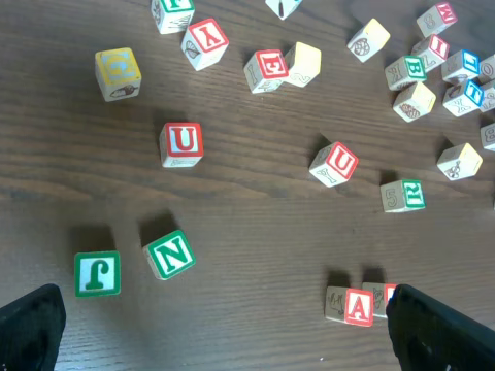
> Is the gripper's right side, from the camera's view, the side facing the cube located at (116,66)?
no
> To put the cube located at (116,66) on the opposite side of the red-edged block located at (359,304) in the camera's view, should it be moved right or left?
right
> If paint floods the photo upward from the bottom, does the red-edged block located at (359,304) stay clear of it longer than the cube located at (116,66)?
no
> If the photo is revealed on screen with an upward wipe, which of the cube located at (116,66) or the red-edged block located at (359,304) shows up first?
the red-edged block
